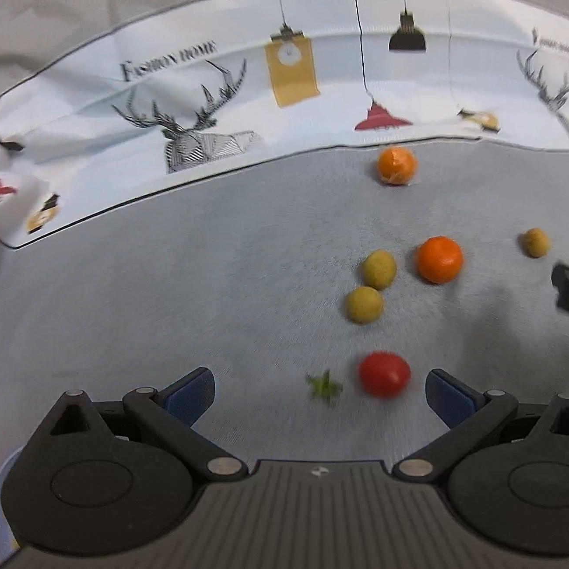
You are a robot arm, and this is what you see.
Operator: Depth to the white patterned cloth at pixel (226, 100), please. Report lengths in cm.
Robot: 36.3 centimetres
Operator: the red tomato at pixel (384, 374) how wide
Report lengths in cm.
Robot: 3.5 centimetres
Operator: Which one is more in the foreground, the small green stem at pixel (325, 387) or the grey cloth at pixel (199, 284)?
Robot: the small green stem
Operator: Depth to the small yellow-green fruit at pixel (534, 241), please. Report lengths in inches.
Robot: 10.1 inches
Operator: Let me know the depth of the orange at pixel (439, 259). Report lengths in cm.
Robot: 23.6 centimetres
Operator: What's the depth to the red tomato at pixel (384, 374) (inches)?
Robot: 7.7 inches
